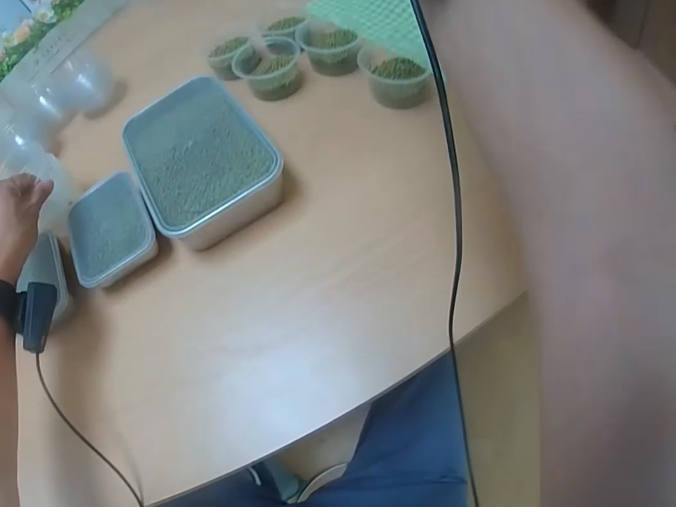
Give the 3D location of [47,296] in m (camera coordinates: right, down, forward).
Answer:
(-0.273, 0.040, 0.301)

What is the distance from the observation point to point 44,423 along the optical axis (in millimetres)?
321

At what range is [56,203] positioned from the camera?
0.40 meters

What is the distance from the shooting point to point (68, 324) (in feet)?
1.27

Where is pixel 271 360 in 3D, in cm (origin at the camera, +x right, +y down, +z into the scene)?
(-6.0, 10.0, 35.6)

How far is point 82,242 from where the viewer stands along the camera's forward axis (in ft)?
1.33

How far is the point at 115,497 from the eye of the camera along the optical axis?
303mm

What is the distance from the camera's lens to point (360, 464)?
54.6cm

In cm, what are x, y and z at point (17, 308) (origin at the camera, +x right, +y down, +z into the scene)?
(-29.4, 5.0, 27.7)

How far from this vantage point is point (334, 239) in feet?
1.37

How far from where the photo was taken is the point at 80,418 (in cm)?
33.4

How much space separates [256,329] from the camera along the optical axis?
0.37m
